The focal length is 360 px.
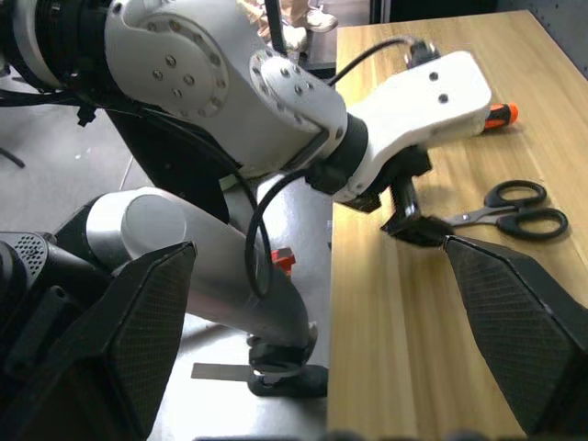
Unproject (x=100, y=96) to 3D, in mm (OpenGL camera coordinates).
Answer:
(-103, 69, -197)

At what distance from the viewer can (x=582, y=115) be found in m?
0.36

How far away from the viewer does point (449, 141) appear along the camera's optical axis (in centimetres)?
21.4

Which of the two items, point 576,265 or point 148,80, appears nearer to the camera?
point 148,80

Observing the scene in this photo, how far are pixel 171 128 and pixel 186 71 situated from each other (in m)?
0.07

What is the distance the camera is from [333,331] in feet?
0.88

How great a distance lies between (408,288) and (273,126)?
169 millimetres

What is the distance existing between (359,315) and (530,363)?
20.8 centimetres

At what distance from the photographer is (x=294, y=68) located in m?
0.20

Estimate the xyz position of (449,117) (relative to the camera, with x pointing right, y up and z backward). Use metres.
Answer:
(0.088, 0.057, -0.196)

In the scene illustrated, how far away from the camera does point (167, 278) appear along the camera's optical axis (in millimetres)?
84

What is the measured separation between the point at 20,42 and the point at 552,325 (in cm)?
24.2

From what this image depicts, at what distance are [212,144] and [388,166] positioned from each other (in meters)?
0.11

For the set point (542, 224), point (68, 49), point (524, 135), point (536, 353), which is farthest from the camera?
point (524, 135)

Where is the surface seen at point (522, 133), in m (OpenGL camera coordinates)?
(0.237, 0.089, -0.361)

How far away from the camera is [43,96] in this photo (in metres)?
0.20

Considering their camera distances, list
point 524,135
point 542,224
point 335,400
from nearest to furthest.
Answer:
1. point 335,400
2. point 542,224
3. point 524,135

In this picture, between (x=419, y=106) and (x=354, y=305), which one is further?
(x=354, y=305)

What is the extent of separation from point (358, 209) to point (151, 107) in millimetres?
151

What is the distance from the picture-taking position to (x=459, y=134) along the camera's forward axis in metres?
0.21

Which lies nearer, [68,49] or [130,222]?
[68,49]

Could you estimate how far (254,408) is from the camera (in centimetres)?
81.7

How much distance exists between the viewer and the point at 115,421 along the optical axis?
0.214 feet
